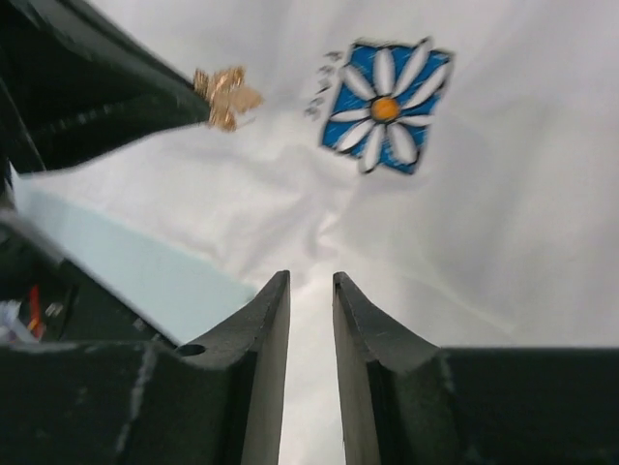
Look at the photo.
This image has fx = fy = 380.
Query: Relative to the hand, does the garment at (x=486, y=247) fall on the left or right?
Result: Right.
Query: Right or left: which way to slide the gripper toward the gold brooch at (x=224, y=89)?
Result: Left.
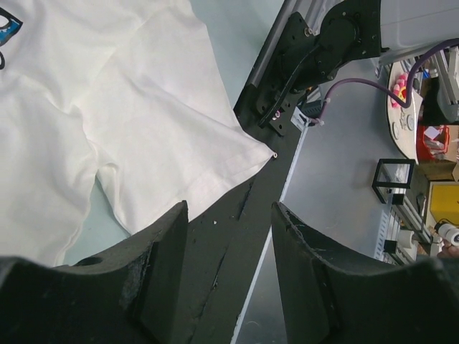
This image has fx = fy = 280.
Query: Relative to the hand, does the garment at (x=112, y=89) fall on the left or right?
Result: Left.
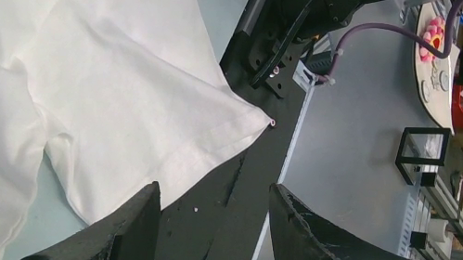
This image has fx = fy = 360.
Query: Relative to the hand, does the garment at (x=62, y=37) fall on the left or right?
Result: Left.
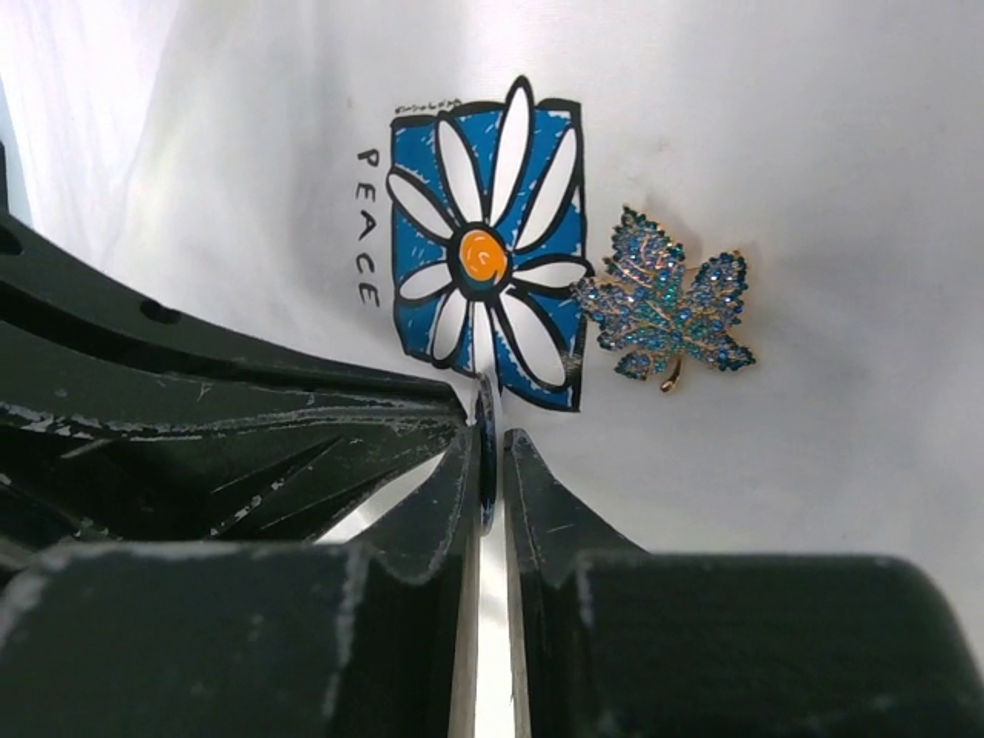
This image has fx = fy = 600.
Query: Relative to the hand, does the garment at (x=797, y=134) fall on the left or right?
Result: Right.
